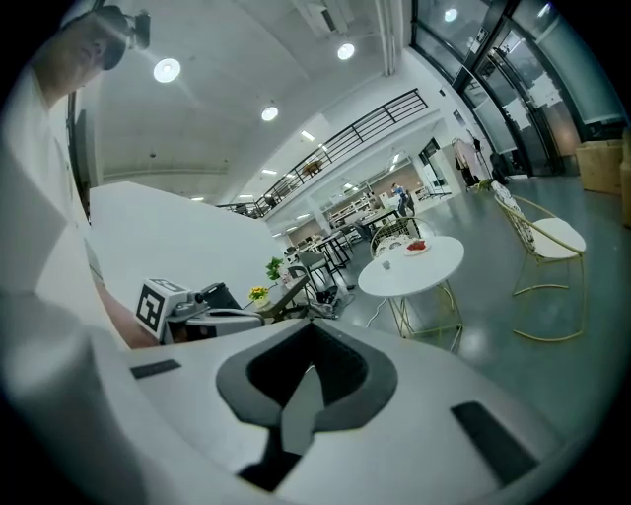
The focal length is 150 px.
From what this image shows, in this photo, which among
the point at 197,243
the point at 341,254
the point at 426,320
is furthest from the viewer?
the point at 341,254

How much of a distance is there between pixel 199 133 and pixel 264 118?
2085 millimetres

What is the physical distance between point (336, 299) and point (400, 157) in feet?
19.511

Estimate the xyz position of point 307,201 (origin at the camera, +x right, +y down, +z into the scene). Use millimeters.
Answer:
(-258, -1740, 5436)

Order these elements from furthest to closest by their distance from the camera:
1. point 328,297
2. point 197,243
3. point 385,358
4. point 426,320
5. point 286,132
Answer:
point 286,132, point 197,243, point 328,297, point 426,320, point 385,358

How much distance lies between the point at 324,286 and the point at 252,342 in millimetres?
2821

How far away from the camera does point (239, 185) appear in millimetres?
5823

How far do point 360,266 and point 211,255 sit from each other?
2877mm

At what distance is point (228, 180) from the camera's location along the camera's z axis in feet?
18.604

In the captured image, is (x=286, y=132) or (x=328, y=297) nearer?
(x=328, y=297)

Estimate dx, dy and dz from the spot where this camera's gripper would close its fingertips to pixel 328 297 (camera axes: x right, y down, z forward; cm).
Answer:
(20.8, 61.8, 185.9)

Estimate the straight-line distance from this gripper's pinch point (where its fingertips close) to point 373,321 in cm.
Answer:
147.6

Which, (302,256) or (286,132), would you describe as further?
(286,132)

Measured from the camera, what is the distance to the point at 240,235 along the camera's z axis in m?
3.385

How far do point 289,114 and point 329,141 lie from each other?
163.5cm

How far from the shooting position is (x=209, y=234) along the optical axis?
2.665 meters

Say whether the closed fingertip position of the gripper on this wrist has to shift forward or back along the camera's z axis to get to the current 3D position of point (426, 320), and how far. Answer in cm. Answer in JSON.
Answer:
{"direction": "forward", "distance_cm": 85.4}

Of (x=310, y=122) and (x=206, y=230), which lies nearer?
(x=206, y=230)

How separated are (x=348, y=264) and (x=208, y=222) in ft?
10.643

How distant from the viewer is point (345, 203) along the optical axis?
529.4 centimetres

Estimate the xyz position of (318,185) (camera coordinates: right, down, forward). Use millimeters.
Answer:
(174, -2192, 5021)

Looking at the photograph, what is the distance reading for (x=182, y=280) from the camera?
72.39 inches

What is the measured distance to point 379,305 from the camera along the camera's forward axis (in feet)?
4.849

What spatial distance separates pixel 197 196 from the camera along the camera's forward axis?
5.353 meters

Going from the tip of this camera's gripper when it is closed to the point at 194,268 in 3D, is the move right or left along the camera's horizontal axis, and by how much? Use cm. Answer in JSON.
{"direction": "left", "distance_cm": 198.3}

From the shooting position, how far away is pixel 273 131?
4.317 m

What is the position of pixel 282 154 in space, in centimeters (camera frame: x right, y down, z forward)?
(-122.8, -365.9, 520.0)
